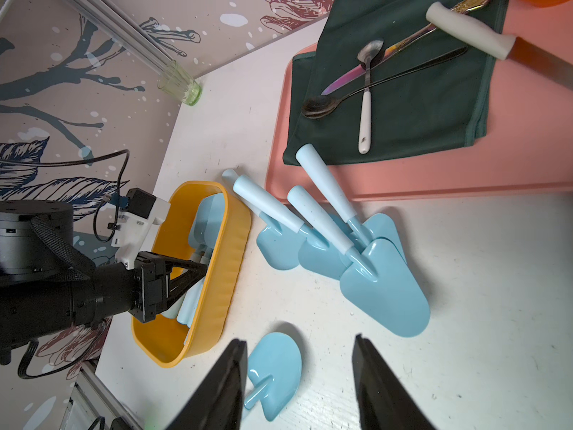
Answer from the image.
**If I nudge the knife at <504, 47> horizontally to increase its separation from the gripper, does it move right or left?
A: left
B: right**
B: right

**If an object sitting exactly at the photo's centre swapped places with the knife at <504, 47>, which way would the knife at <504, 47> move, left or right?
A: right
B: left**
B: left

